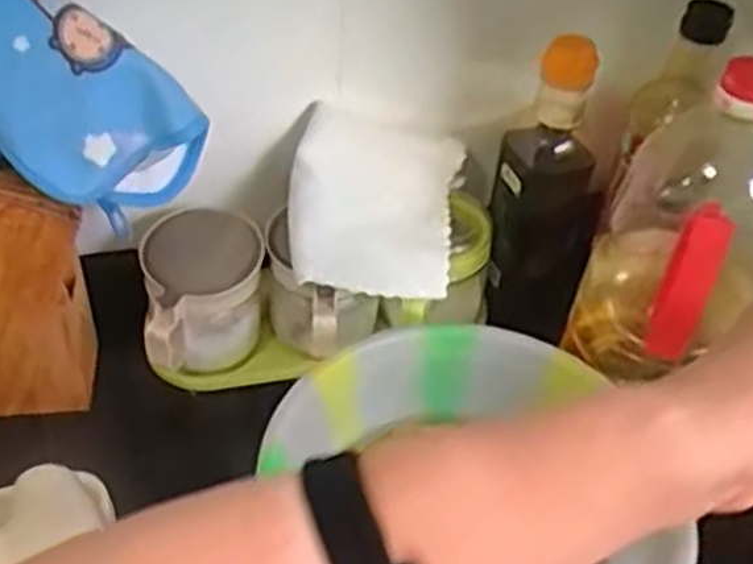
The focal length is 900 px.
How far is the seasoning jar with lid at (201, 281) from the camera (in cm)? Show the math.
Edge pixels: (201, 208), (201, 374)
Actual size ≈ 12.3 cm
Apparent size = 374 − 208 = 166 px
Distance from the camera = focal length × actual size ÷ apparent size = 900 × 12.3 ÷ 166 = 66.7 cm
